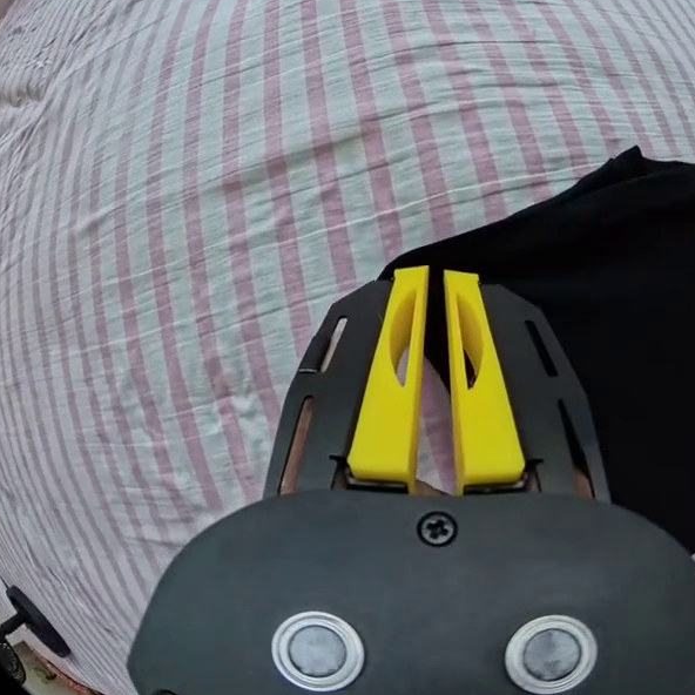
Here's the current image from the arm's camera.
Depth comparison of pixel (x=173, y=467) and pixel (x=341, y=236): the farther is pixel (x=173, y=467).
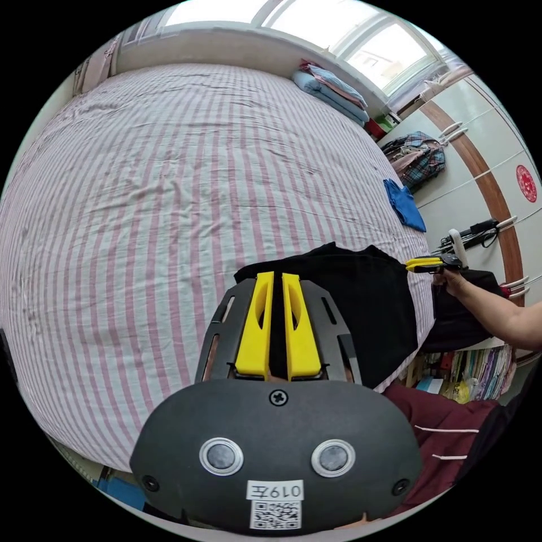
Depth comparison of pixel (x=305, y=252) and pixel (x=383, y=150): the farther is pixel (x=383, y=150).
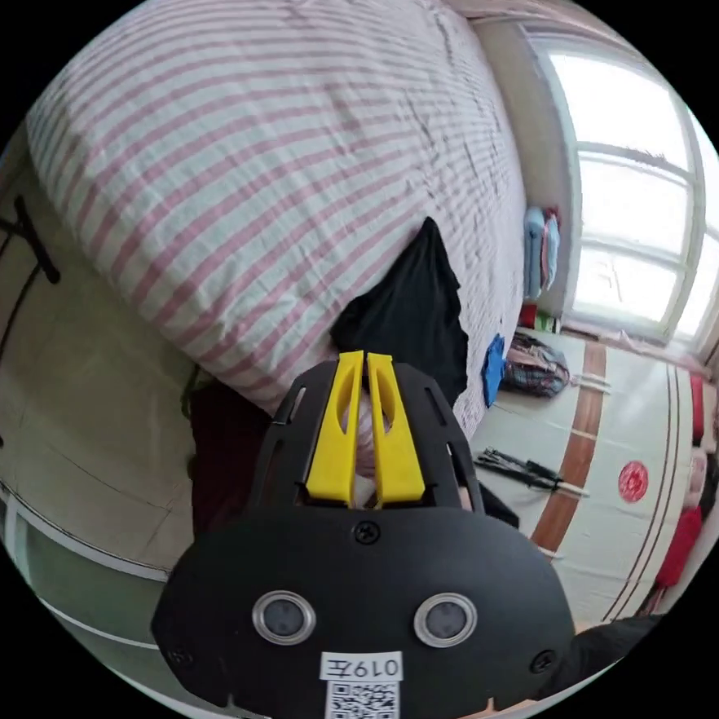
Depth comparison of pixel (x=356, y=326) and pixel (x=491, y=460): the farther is pixel (x=491, y=460).
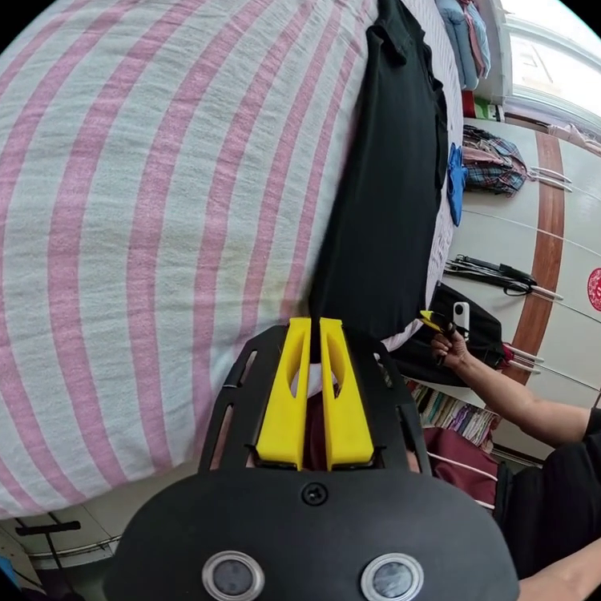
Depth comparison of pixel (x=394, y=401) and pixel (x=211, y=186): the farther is pixel (x=211, y=186).
